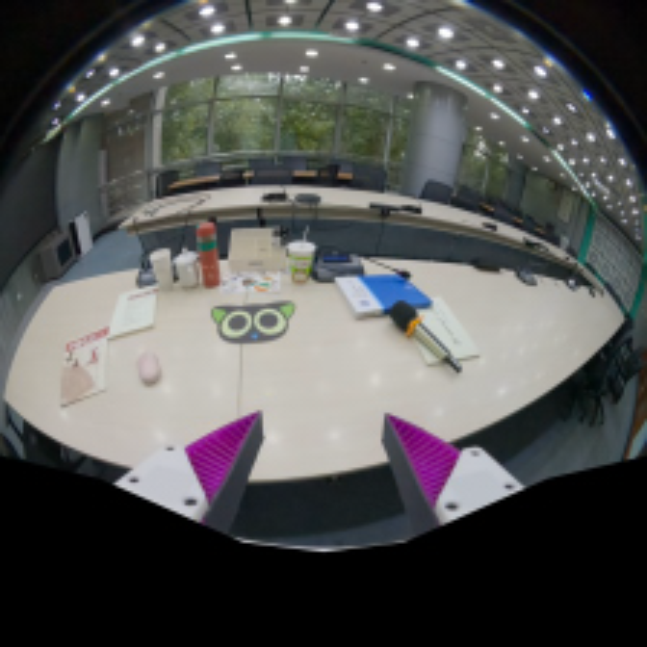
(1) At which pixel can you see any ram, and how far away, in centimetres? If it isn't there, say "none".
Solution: none
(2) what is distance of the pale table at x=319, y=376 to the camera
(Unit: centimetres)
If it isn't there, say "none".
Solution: 56.5 cm.
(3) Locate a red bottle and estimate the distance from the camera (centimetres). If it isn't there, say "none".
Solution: x=206, y=246, 71.5 cm
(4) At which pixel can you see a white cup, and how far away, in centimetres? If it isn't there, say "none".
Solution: x=301, y=261, 79.6 cm
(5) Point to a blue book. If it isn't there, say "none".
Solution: x=385, y=290
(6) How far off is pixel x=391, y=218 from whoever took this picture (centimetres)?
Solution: 197.6 cm.
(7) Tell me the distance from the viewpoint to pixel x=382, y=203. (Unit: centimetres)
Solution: 206.1 cm.
